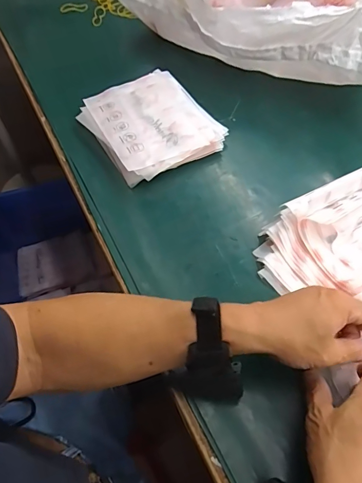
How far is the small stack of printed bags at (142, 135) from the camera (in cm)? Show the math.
Edge pixels: (76, 117), (228, 133)
True size: about 23.6 cm
Size in the image = sqrt((228 - 76)^2 + (133 - 117)^2) = 153 px
Focal length: about 390 px
Depth = focal length * true size / size in the image = 390 * 23.6 / 153 = 60.2 cm
